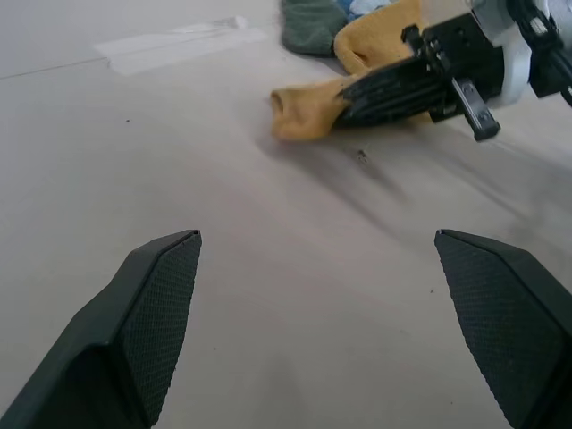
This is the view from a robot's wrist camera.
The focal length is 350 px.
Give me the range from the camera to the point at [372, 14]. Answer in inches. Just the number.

14.1

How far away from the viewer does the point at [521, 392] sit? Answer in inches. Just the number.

2.6

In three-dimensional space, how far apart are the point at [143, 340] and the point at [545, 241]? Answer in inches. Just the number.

9.8

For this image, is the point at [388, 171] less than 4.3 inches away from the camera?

No

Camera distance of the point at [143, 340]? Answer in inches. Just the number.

2.6

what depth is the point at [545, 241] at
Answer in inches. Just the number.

8.8

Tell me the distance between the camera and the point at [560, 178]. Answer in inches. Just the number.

10.8

